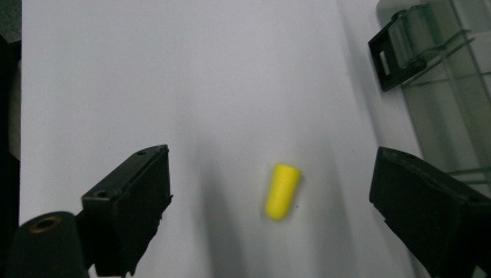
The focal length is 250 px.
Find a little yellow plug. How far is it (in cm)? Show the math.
Pixel: (283, 191)
Edges: (274, 219), (289, 165)
Size in pixels = √((289 − 274)² + (219 − 165)²) = 56 px
Physical size ≈ 2.4 cm
Distance = focal length × physical size / size in pixels = 250 × 2.4 / 56 = 10.7 cm
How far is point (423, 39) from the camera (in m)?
0.097
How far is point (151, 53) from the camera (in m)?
0.138
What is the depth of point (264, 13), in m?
0.141
